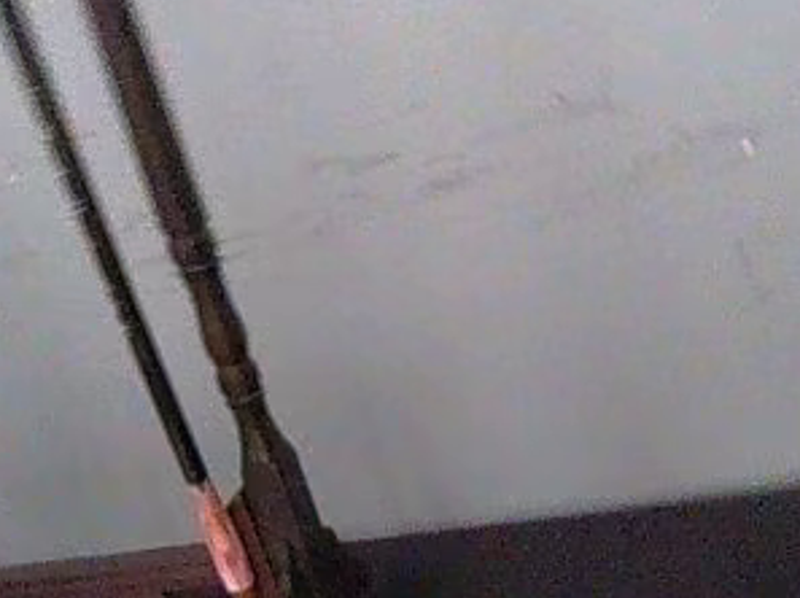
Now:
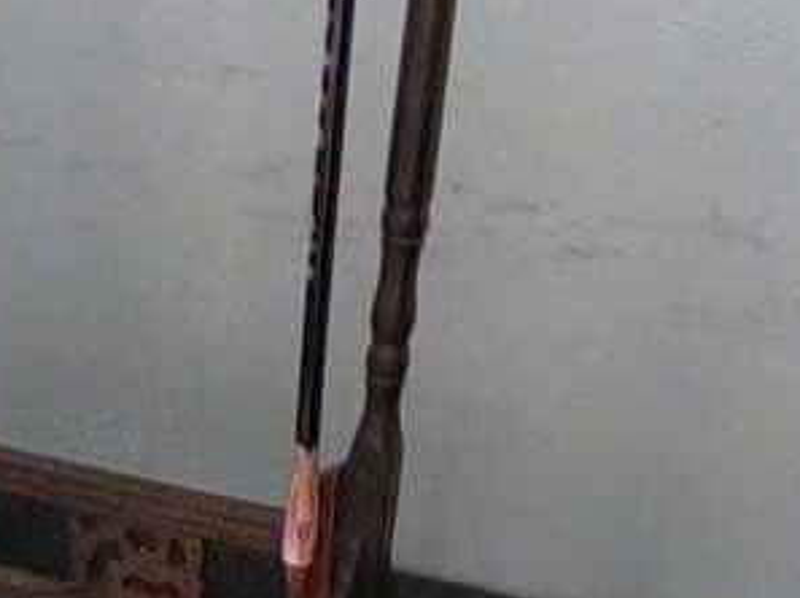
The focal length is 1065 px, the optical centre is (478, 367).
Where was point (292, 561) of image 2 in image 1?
[234, 588]
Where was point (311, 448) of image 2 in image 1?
[203, 483]
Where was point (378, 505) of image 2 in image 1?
[290, 509]
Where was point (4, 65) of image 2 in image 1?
out of view
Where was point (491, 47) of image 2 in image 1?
[284, 20]
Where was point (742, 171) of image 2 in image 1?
[564, 43]
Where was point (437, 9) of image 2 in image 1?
[125, 42]
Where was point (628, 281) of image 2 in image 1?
[505, 190]
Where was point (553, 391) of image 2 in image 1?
[482, 319]
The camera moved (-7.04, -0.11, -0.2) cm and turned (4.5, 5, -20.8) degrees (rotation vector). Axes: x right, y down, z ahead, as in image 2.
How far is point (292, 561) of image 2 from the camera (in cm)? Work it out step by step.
Match in image 1: (234, 588)
Lens distortion: small
With the camera's turn undone = (234, 588) rotated by (-4.5, -5, 20.8) degrees = (49, 559)
Parallax in x = 49 − 292 = -243 px
Pixels from centre = 49 − 478 = -429 px
Depth = (focal length × move right − pixels from centre × move ahead) / parallax = (1065 × (-7.04) − (-429) × (-0.2)) / (-243) = (-7497.6 − 85.8) / (-243) = -7583.4 / (-243) = 31.2 cm
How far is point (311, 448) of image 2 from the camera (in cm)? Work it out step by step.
Match in image 1: (203, 483)
Lens distortion: small
With the camera's turn undone = (203, 483) rotated by (-4.5, -5, 20.8) degrees = (61, 444)
Parallax in x = 61 − 311 = -250 px
Pixels from centre = 61 − 478 = -417 px
Depth = (focal length × move right − pixels from centre × move ahead) / parallax = (1065 × (-7.04) − (-417) × (-0.2)) / (-250) = (-7497.6 − 83.4) / (-250) = -7581 / (-250) = 30.3 cm
